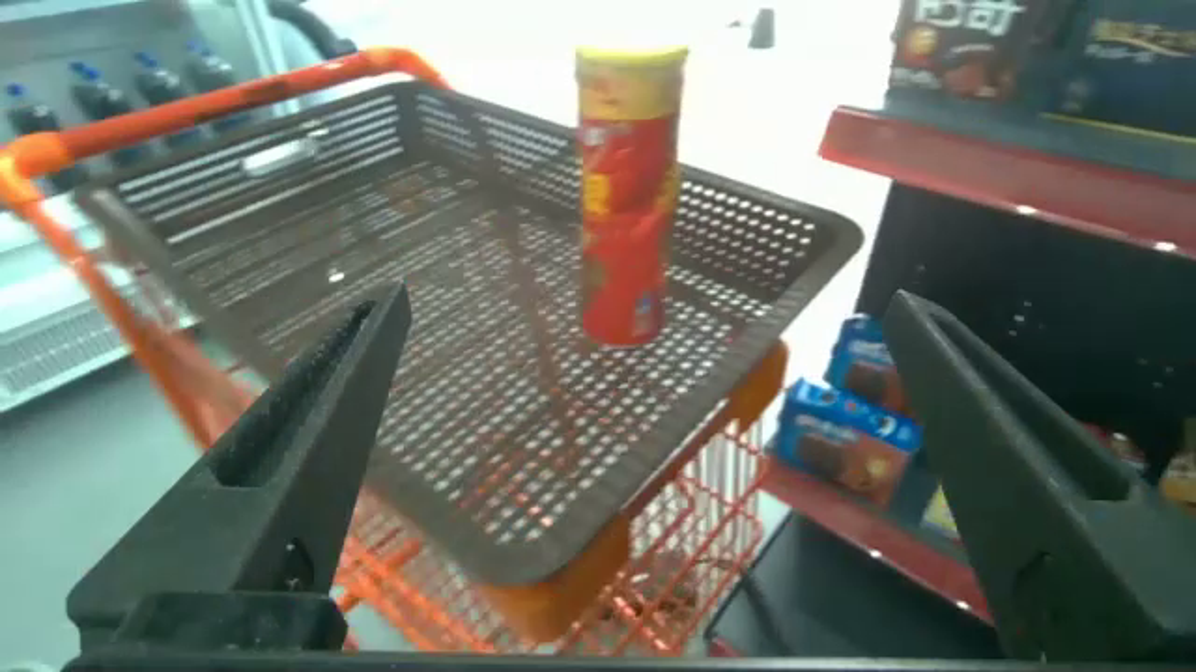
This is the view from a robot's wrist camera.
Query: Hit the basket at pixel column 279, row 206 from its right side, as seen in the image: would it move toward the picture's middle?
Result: no
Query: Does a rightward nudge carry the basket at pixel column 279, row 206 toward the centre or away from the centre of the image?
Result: toward the centre
